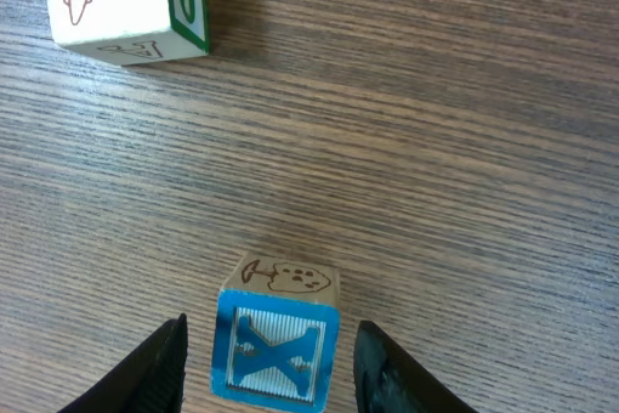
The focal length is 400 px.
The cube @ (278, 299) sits 1.7 centimeters from the gripper's fingertips.
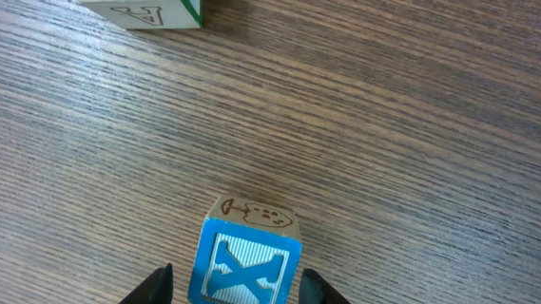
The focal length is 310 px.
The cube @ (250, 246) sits 1.9 centimeters from the gripper's fingertips.
